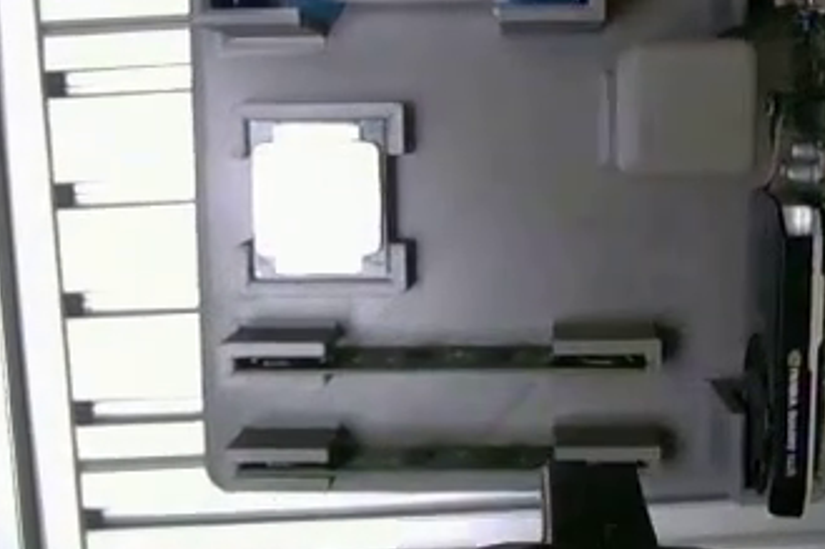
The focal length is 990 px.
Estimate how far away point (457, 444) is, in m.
0.35
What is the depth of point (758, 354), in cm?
29.9
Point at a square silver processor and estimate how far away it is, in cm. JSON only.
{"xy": [319, 156], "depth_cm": 32.8}
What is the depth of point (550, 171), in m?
0.34
